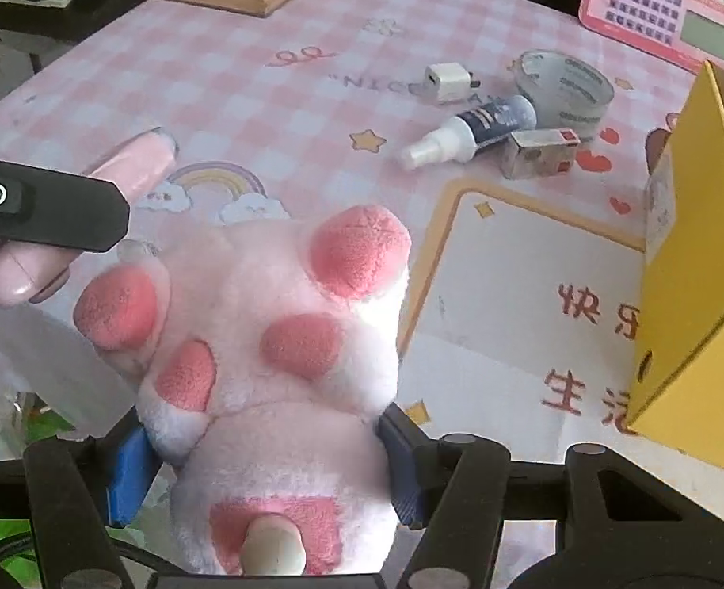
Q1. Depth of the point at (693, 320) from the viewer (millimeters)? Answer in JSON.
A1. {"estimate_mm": 249}

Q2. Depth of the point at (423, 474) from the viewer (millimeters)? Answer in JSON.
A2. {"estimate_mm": 97}

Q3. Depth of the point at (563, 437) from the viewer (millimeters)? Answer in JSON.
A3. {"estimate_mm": 286}

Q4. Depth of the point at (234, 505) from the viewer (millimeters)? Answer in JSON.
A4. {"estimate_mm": 108}

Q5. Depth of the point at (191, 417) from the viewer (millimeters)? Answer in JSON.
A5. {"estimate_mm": 114}

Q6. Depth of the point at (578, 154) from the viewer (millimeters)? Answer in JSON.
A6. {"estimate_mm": 437}

